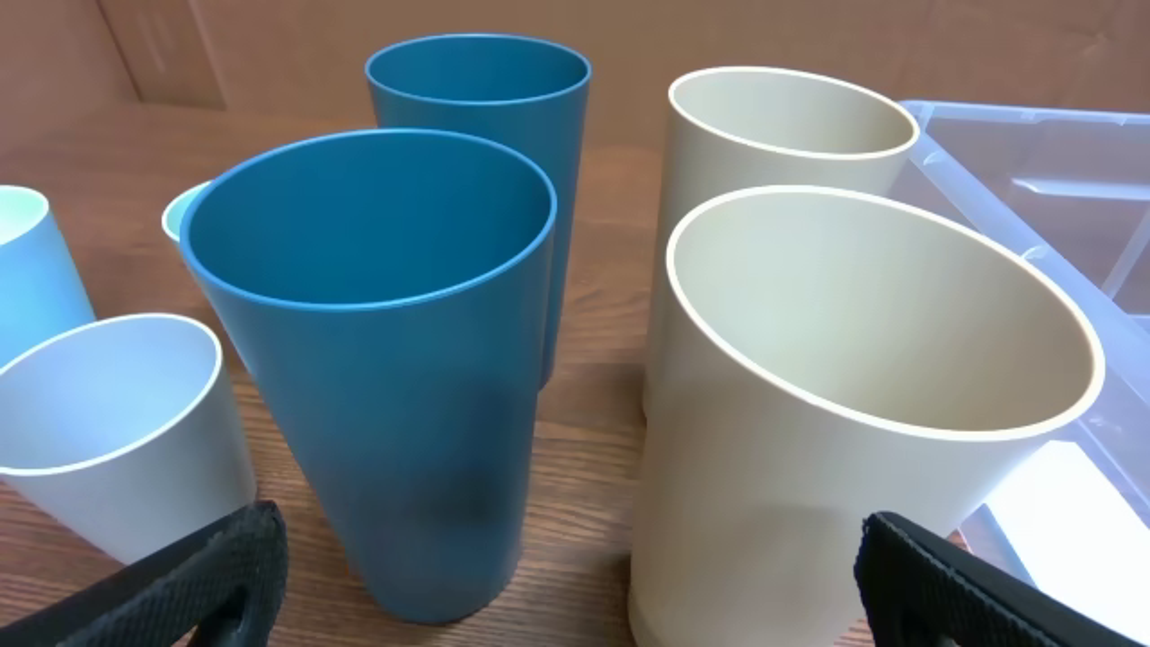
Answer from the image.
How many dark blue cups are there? There are two dark blue cups.
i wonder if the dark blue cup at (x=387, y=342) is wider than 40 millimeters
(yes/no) Yes
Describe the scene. Several plain cups in dark blue, cream, light blue and pale grey stand on a brown wood-grain surface. A clear plastic bin sits on the right, and a brown panel is behind everything. The dark tips of a gripper reach in from the bottom corners.
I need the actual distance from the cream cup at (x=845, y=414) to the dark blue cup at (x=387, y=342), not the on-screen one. The cream cup at (x=845, y=414) and the dark blue cup at (x=387, y=342) are 88 millimeters apart.
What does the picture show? It shows a gripper's view of several coloured cups on a wooden surface, next to a clear plastic bin.
